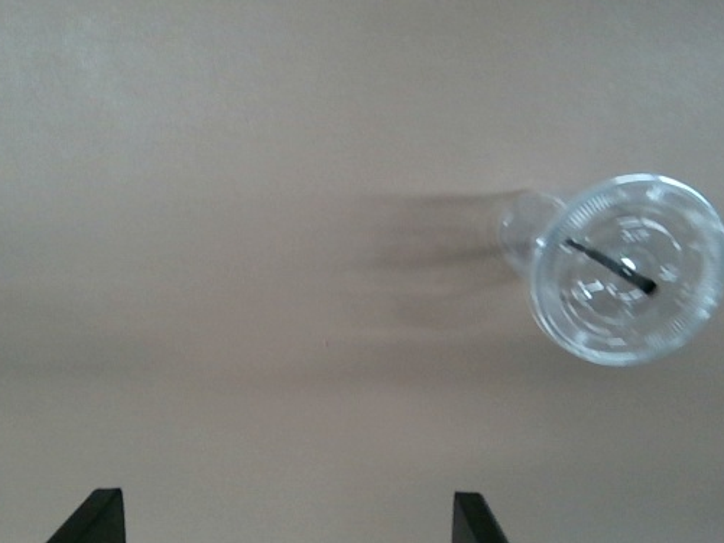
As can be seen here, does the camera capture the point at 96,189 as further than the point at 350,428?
No

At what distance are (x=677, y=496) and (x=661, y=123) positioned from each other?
1.034 ft

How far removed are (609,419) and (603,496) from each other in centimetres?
7.4

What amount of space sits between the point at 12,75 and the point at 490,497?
0.50 meters

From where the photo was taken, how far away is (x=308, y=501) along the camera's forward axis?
1.557 feet

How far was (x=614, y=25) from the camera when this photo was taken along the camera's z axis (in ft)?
1.31

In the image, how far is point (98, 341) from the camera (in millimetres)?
435

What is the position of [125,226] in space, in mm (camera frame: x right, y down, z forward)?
(-180, -34, 416)

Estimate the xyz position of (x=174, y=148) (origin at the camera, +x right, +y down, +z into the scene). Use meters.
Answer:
(-0.137, -0.090, 0.405)

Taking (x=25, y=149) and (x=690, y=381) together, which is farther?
(x=690, y=381)

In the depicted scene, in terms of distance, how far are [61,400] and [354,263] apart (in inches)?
10.61

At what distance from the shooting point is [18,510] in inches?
18.38

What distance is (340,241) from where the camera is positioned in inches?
16.71

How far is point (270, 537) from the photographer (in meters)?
0.48

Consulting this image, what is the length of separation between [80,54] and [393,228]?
255 mm

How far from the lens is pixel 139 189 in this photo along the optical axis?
41.0 centimetres

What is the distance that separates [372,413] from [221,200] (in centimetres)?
20.9

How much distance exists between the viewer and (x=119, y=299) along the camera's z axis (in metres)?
0.43

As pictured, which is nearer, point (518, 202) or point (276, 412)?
point (518, 202)

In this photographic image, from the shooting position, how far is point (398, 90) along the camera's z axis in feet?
1.32

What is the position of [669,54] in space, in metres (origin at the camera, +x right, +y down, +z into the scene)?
(0.213, -0.151, 0.406)
